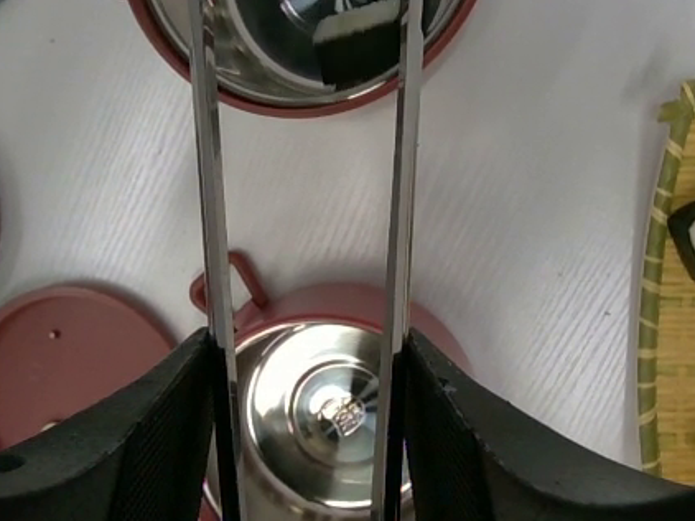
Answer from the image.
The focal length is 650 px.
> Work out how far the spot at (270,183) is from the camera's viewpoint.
About 34.2 cm.
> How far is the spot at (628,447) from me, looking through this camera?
About 33.9 cm.
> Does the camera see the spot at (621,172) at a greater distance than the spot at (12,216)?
No.
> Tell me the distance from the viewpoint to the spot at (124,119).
About 34.7 cm.
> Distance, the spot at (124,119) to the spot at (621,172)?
About 25.9 cm.
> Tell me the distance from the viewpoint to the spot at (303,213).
About 34.2 cm.
